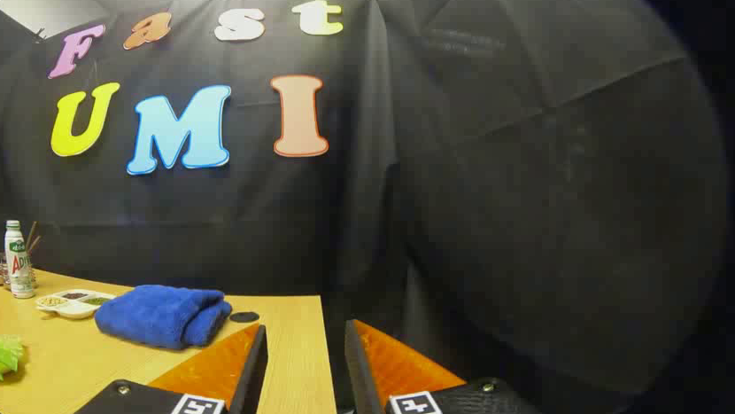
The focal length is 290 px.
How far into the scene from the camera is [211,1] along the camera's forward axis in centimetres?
49.4

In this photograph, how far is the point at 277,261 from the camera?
60.3 centimetres

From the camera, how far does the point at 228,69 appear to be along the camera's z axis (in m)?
0.588

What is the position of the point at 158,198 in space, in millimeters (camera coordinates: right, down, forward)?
(-468, -26, 536)

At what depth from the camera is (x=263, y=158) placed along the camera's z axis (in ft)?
1.984

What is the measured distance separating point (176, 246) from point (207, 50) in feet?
1.894

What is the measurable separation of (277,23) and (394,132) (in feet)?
1.427

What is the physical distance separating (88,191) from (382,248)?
765 millimetres

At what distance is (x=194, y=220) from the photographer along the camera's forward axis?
0.557 meters

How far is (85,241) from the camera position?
46.6 centimetres

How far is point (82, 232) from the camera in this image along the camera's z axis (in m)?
0.465

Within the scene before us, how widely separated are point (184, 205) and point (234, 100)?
0.305 meters

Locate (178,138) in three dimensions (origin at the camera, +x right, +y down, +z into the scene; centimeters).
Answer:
(-43.0, -18.8, 55.4)

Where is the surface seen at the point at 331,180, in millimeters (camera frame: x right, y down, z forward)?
(-78, -68, 636)

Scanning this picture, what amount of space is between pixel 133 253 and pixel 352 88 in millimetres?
695

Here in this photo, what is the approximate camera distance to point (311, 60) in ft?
1.999

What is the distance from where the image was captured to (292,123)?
61.7 cm

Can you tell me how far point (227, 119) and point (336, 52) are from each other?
31.9 centimetres
